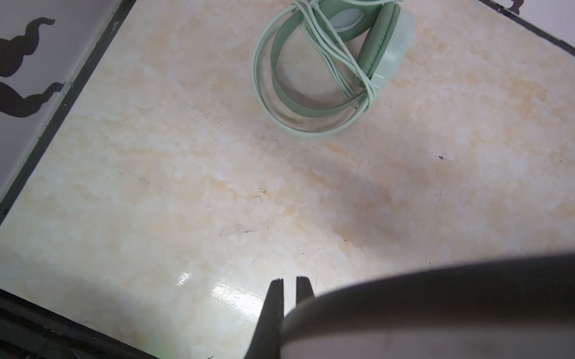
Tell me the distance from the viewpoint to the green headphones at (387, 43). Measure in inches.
10.0

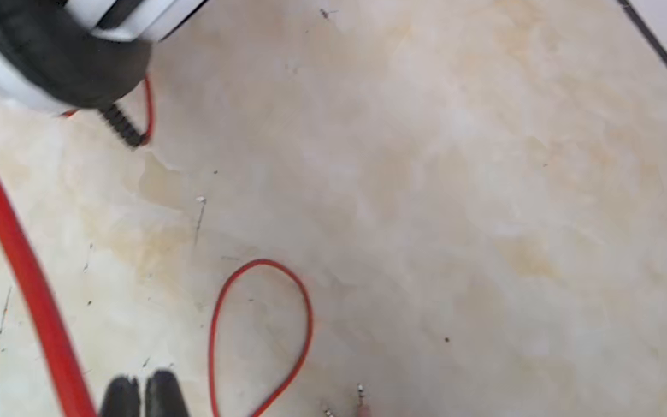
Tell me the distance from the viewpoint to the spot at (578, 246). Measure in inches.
23.1

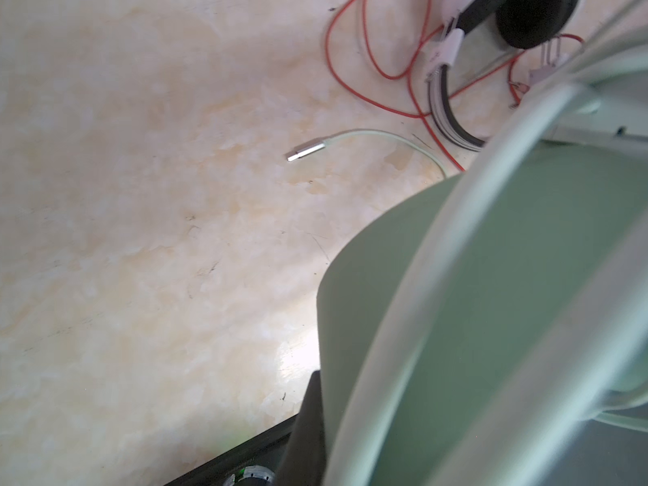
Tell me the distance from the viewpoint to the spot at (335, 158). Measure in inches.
13.0

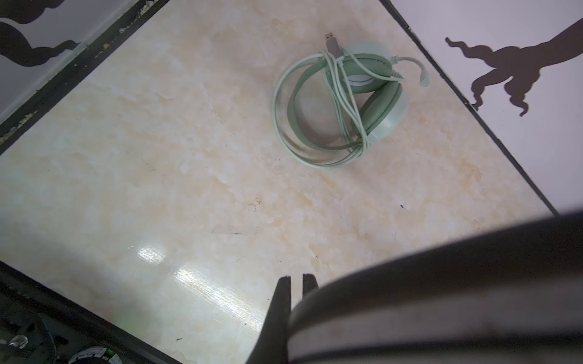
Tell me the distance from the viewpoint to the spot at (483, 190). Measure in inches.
19.4

